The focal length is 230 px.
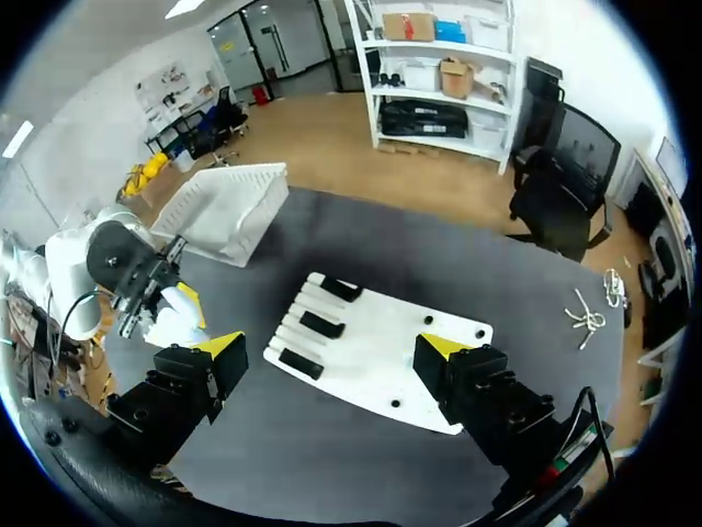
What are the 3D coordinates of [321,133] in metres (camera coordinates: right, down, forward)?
(-0.174, -1.323, 2.262)

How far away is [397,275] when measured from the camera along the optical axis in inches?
13.99

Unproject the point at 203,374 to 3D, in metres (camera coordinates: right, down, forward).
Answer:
(-0.046, 0.041, 0.062)

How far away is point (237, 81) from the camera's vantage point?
332.1cm

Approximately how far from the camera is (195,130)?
255.1 cm

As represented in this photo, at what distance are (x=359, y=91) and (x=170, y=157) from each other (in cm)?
304.8

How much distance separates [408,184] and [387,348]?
147.9 centimetres

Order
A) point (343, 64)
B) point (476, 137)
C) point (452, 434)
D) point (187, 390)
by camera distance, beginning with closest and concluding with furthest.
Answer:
point (187, 390) → point (452, 434) → point (476, 137) → point (343, 64)

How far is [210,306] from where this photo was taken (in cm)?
38.8

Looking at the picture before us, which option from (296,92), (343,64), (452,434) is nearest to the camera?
(452,434)

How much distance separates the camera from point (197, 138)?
2037 mm

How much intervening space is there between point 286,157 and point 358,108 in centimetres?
128.3

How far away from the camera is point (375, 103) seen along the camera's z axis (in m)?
1.651

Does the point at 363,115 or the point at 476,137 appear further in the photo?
the point at 363,115

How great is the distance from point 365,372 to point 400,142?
2021 mm

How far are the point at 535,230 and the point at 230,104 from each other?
130.81 inches

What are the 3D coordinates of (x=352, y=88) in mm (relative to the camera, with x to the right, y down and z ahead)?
(231, -2651, 2978)

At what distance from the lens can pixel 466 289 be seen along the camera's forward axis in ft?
1.032

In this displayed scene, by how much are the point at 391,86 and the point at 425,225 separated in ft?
5.274

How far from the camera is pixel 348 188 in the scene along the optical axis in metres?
1.658

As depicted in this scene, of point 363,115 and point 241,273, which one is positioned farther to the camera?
point 363,115

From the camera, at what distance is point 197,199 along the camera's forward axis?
58.1 centimetres

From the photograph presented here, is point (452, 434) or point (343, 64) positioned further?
point (343, 64)
